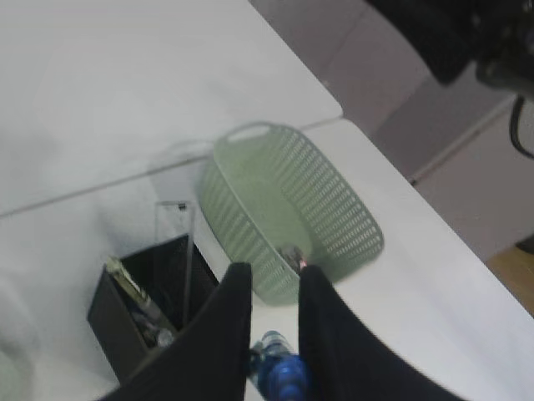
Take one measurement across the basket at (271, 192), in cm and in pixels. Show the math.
Real size ≈ 17.1 cm
Edges: (223, 247), (337, 171)
Size in pixels = √((337 − 223)² + (247 − 171)²) = 137 px
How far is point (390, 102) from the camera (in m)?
1.759
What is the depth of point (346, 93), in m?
1.926
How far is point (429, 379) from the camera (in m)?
0.066
